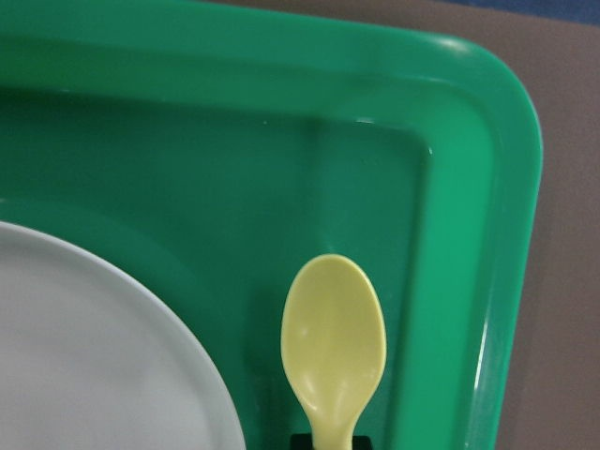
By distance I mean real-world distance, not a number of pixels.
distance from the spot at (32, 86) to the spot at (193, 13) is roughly 62 mm
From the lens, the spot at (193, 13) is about 150 mm away.
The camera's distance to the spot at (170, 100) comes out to 156 mm.
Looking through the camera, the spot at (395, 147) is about 166 mm away.
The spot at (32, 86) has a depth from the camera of 152 mm.
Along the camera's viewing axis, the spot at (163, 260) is 166 mm out.
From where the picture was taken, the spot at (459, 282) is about 178 mm away.
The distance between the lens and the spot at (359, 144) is 165 mm.
